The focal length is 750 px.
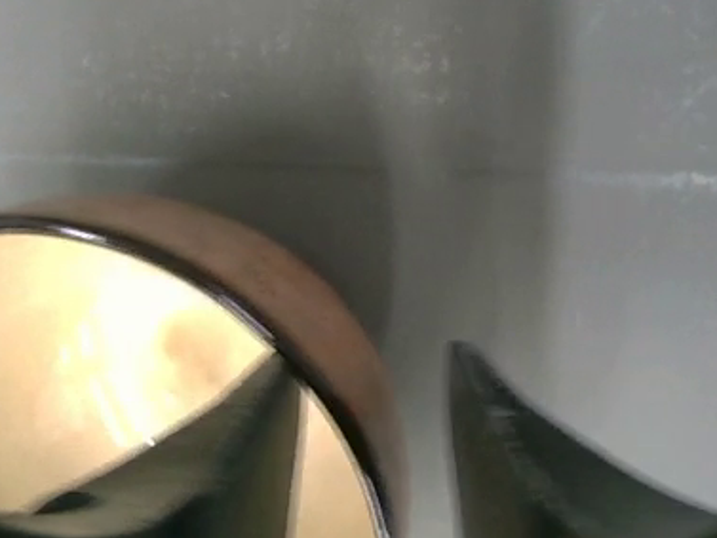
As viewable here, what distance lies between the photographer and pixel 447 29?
0.160m

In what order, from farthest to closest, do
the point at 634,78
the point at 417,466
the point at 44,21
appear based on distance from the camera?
the point at 417,466, the point at 44,21, the point at 634,78

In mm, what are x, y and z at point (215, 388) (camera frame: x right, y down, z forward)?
(-39, 33, 206)

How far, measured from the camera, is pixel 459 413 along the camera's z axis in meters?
0.131

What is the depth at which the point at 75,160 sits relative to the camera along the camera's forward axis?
0.201 metres

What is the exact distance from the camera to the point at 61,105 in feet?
0.642

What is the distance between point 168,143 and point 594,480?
144 millimetres

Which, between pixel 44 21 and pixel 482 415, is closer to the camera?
pixel 482 415

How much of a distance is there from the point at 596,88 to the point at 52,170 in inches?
5.62

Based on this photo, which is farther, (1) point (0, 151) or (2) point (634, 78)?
(1) point (0, 151)

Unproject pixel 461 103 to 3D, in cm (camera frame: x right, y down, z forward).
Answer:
(2.3, -3.7, 16.6)

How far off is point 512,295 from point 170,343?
0.304 ft

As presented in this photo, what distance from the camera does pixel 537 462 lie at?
0.086 metres

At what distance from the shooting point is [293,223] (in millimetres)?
190

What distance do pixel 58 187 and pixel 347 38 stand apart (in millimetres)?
93

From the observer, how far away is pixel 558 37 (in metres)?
0.154

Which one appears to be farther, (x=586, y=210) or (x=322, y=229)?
(x=322, y=229)

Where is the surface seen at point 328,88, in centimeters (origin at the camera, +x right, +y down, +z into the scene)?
(-0.7, -4.2, 17.3)

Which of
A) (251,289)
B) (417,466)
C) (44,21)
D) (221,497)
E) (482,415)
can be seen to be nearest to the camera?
(221,497)

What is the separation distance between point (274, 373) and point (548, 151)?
3.20 inches

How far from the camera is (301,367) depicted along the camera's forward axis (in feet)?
0.424

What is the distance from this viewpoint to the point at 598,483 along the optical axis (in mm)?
79

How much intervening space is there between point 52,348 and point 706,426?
0.549ft
